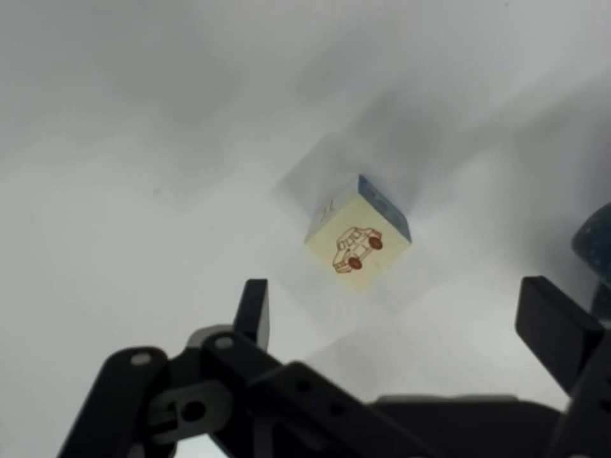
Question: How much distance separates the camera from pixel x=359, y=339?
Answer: 23.3 cm.

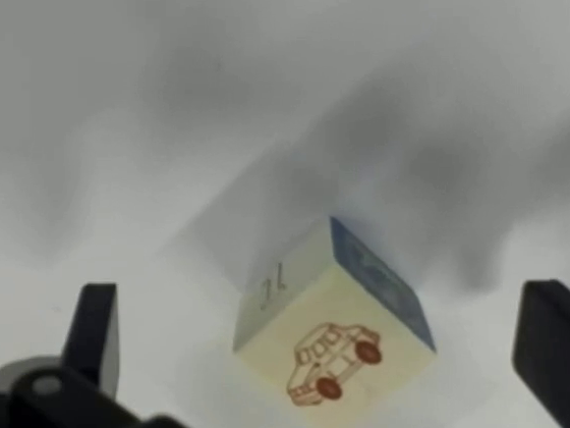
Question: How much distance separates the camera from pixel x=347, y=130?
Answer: 17.2 cm.

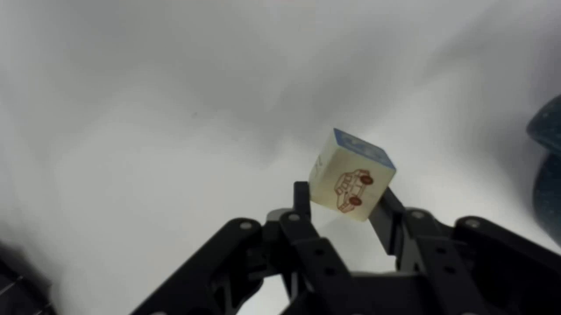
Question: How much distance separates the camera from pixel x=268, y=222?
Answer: 13.2 cm.

